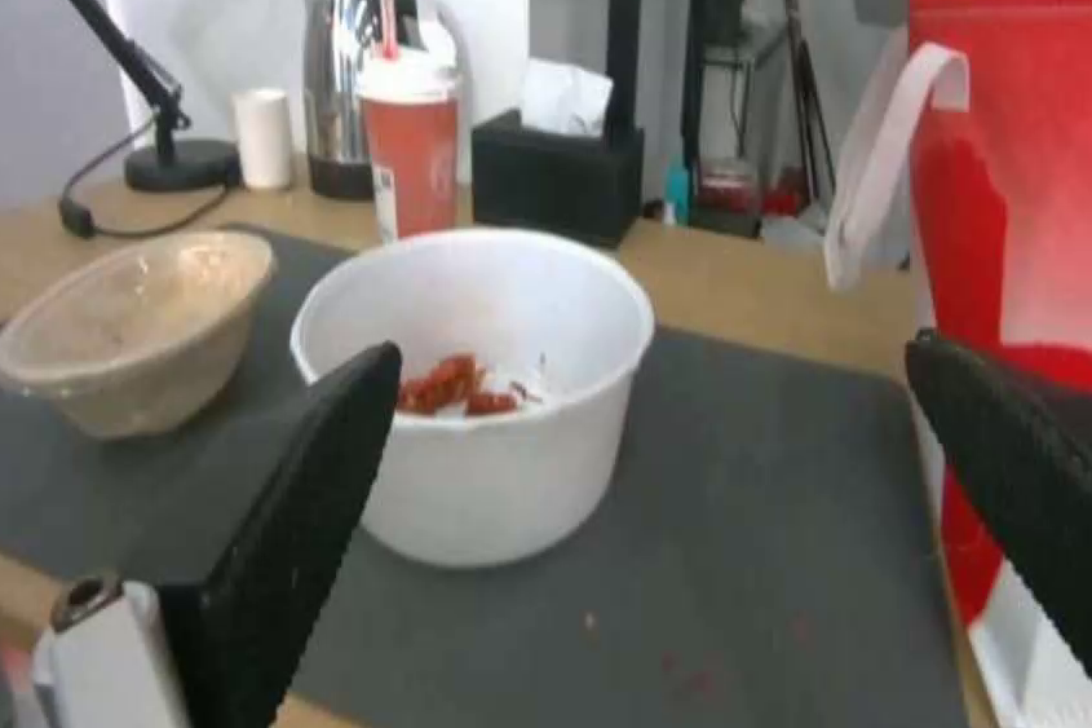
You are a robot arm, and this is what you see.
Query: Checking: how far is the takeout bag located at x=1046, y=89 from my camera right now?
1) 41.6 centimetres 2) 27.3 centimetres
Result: 2) 27.3 centimetres
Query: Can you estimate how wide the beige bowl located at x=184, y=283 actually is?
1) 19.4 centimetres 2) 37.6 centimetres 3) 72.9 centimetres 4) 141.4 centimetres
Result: 1) 19.4 centimetres
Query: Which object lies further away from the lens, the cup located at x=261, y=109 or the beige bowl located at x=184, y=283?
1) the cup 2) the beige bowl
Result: 1) the cup
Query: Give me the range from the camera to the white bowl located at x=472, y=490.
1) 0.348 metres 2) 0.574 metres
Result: 1) 0.348 metres
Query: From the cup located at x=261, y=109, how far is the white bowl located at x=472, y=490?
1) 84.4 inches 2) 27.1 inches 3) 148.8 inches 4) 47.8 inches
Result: 2) 27.1 inches
